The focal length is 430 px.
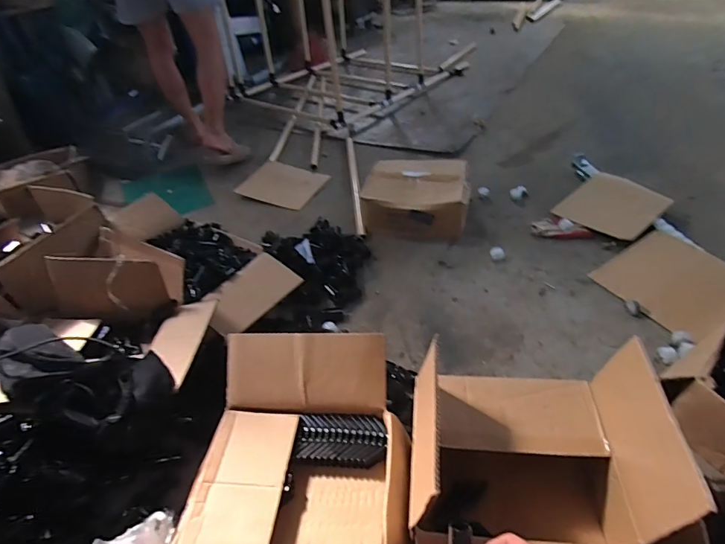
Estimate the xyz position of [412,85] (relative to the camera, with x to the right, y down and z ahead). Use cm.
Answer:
(26.8, -99.4, 229.3)

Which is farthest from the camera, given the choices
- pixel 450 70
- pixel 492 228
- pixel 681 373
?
pixel 450 70

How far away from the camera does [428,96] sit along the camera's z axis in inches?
89.94

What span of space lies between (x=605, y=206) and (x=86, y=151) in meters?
2.246

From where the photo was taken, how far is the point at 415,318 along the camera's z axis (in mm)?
1104

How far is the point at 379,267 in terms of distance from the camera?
1.265 m

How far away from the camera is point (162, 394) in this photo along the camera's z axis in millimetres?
785

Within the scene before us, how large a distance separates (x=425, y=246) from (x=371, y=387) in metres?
0.651

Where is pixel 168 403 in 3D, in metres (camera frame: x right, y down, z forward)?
(-0.358, 0.244, 0.790)

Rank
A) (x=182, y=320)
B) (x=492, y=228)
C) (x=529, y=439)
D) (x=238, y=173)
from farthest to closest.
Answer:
(x=238, y=173) > (x=492, y=228) > (x=182, y=320) > (x=529, y=439)

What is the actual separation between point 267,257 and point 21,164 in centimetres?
135.1

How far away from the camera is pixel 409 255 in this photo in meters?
1.298

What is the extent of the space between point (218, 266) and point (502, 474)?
80.6 centimetres

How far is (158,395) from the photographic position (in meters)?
0.782

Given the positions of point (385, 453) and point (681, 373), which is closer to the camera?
point (385, 453)

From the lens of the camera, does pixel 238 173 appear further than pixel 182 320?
Yes

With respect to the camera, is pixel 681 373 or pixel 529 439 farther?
pixel 681 373

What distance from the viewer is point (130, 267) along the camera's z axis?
3.224 feet

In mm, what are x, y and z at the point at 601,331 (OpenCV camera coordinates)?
(572, 143, 1018)

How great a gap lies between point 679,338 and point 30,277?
153.3cm

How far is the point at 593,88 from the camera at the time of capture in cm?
186.3

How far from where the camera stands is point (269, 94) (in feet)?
8.098

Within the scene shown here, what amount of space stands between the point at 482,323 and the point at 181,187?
4.310 ft
